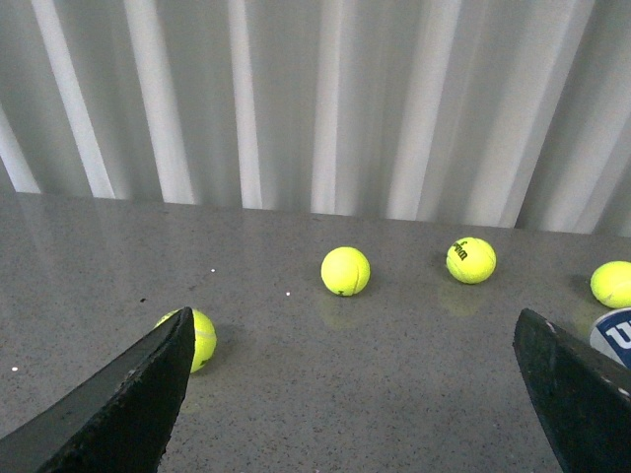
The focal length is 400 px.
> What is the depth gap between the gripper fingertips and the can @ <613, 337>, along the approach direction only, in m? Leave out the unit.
0.210
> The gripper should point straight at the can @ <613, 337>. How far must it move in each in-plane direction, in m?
right by 0.288 and down by 0.206
